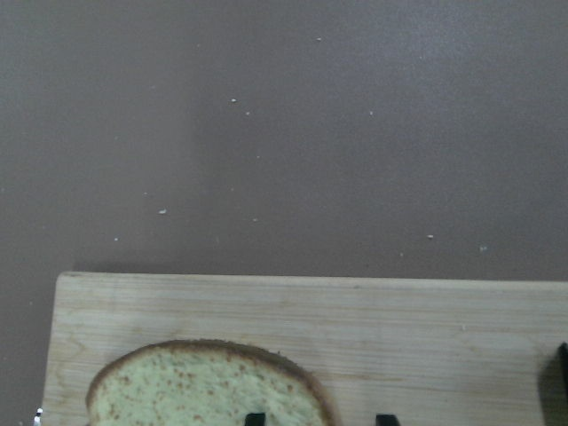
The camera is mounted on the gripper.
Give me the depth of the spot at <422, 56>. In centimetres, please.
20.6
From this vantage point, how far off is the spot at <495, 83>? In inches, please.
7.7
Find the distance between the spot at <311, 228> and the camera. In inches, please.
7.9
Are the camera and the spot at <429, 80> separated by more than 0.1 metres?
yep
